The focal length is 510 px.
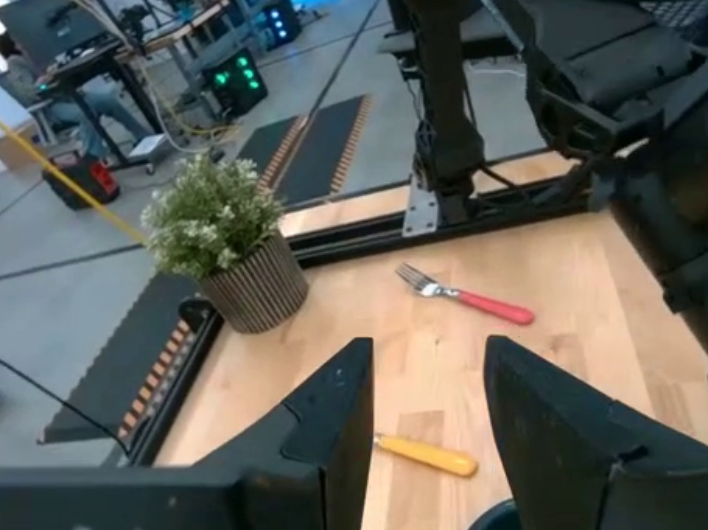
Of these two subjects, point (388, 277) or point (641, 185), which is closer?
point (641, 185)

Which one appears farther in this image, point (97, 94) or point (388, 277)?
point (97, 94)

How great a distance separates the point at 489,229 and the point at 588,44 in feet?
1.432

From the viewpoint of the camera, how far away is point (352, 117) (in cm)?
350.3

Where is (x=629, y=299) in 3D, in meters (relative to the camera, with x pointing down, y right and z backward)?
(0.036, 0.288, -0.507)

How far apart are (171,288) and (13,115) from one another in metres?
4.177

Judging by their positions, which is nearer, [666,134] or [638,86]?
[666,134]

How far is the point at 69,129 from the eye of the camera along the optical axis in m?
4.602

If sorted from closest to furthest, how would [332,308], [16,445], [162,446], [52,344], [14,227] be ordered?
[162,446] → [332,308] → [16,445] → [52,344] → [14,227]

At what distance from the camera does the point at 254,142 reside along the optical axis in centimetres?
384.6

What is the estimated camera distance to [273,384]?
2.035ft

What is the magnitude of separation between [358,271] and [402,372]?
0.214m

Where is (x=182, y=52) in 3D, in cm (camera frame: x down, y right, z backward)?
(-193.1, -154.4, -468.2)

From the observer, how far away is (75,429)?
211.3 cm

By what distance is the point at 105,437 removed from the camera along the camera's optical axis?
6.605ft

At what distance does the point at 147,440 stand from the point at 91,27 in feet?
14.825

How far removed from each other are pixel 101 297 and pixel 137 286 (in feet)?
0.807

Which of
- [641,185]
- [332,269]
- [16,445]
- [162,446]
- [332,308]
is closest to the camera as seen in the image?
[641,185]

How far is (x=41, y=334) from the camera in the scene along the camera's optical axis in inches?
113.12

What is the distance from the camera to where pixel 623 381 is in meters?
0.441

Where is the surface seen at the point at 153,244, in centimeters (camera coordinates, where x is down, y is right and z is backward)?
(-2.5, -25.0, -64.7)

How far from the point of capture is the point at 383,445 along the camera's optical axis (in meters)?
0.485

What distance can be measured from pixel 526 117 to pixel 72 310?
275.4 centimetres
